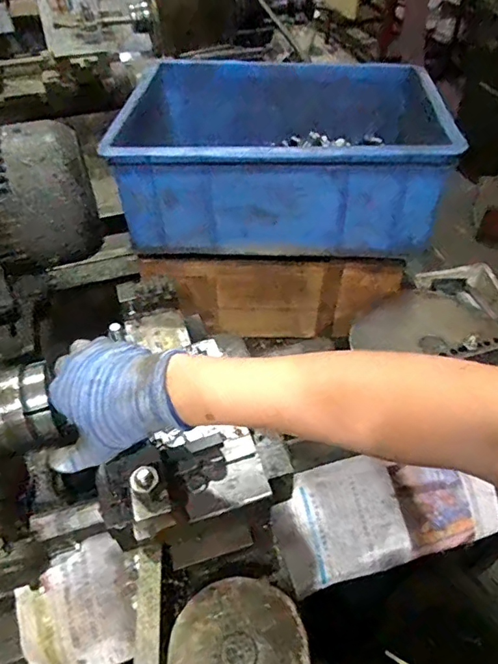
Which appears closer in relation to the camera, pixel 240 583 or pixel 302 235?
pixel 240 583

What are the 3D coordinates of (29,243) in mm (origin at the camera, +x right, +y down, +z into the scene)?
(-292, -117, 661)

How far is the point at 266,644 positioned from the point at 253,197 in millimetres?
447

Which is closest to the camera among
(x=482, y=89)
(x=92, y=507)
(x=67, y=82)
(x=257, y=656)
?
(x=257, y=656)

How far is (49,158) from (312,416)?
0.508 m

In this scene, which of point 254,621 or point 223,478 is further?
point 223,478

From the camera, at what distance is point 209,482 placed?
0.412 metres

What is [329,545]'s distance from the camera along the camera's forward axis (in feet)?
1.814

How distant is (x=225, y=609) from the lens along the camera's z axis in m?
0.371

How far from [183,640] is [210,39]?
1.200m

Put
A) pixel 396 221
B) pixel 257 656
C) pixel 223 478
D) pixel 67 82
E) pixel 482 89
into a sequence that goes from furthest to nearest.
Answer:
pixel 482 89
pixel 67 82
pixel 396 221
pixel 223 478
pixel 257 656

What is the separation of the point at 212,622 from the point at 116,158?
46.1cm

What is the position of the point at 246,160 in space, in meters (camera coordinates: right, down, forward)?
(-0.003, -0.190, 0.553)

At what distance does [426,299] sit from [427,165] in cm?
17.4

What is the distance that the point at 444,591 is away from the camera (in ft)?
1.769

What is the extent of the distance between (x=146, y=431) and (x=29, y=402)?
12.5 centimetres

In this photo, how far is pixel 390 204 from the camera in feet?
1.871

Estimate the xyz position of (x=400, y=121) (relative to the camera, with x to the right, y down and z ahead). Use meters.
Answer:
(0.232, -0.323, 0.762)

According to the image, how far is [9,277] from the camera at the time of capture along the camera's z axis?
2.289 feet

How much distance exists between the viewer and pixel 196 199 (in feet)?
1.940

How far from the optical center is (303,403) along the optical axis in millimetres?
307

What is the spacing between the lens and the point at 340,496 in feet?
1.887
